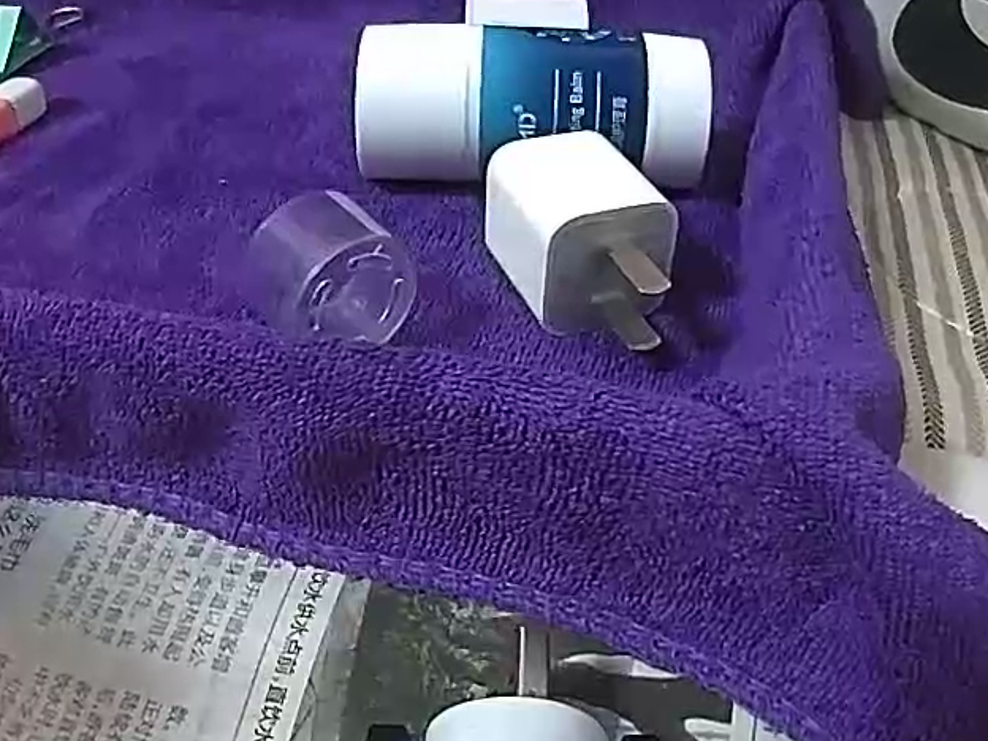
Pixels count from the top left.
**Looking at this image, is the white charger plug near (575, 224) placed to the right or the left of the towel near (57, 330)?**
right

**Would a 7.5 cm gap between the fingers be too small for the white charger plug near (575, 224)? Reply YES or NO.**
NO

